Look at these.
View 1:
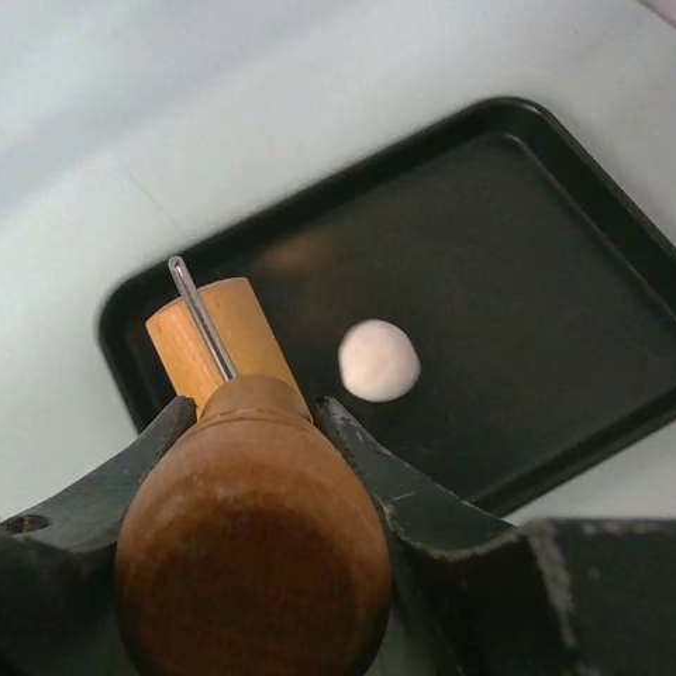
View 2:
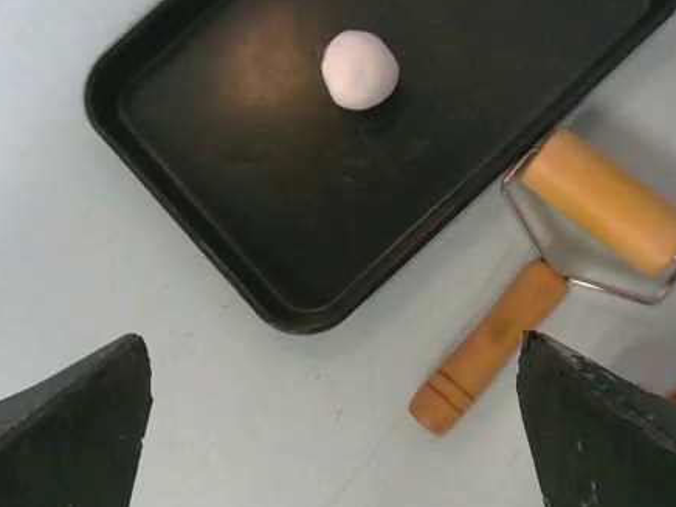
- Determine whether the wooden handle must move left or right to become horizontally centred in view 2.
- Left
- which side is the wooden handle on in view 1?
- Left
